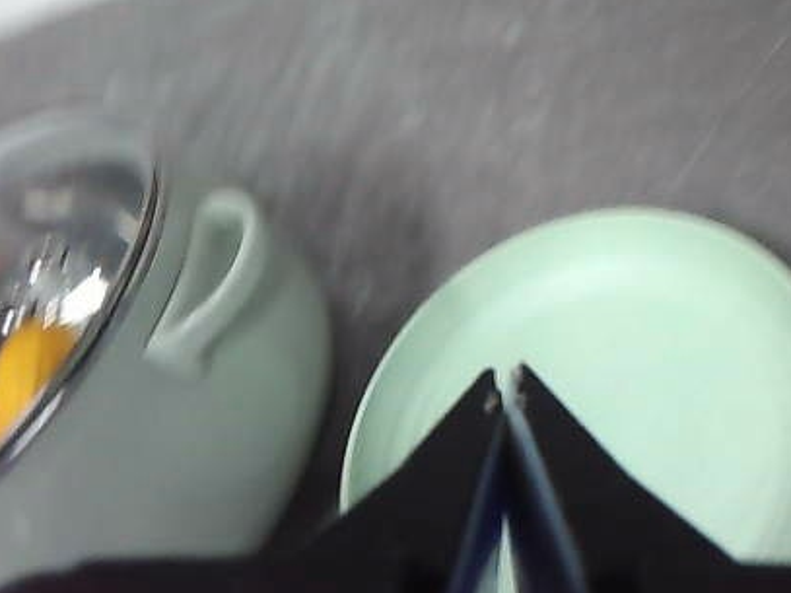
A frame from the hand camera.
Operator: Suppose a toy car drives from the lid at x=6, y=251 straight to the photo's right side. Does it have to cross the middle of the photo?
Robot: yes
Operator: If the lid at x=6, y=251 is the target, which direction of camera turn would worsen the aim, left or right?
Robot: right
